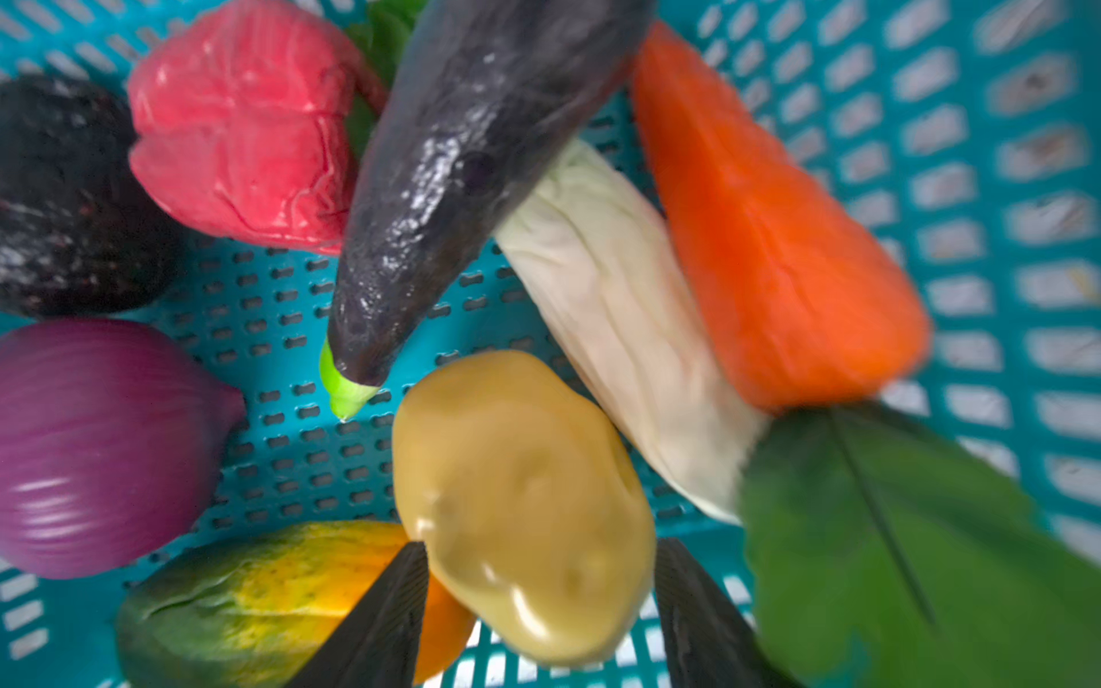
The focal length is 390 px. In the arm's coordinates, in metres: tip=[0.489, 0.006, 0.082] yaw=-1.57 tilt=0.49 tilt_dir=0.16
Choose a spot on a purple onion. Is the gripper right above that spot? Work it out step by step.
Purple onion: pixel (90, 445)
Spot straight below the gripper: (539, 555)
Offset right in the image ≈ -0.132 m
Offset up in the image ≈ 0.023 m
Image right, in the arm's axes = (cos(yaw), sin(yaw)) = (cos(-1.57), sin(-1.57)) = (0.001, -1.000)
Image up, in the arm's axes = (-sin(yaw), cos(yaw)) = (1.000, 0.001)
Move = offset right × image right + offset up × image up = -0.132 × (0.001, -1.000) + 0.023 × (1.000, 0.001) = (0.023, 0.132) m
Target = tip + move = (0.489, 0.006) + (0.023, 0.132) = (0.512, 0.138) m
Distance to move = √(0.023² + 0.132²) = 0.134 m
Lined up (within 0.02 m)? 0.134 ≥ 0.02, so no
